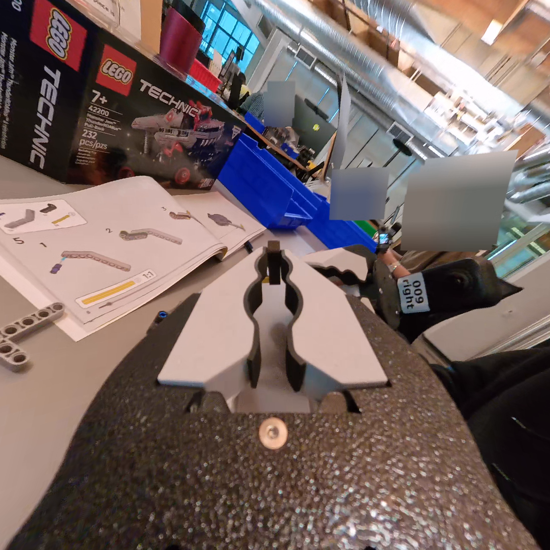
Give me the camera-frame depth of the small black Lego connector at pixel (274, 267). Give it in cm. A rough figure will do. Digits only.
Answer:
14
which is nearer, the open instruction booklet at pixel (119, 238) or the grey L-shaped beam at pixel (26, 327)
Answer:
grey L-shaped beam
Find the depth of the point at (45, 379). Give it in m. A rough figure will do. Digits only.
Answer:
0.12
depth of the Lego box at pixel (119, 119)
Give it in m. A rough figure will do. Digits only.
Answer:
0.23
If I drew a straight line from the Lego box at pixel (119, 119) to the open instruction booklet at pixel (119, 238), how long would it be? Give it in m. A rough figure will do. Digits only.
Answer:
0.12
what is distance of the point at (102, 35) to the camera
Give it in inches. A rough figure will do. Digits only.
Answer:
7
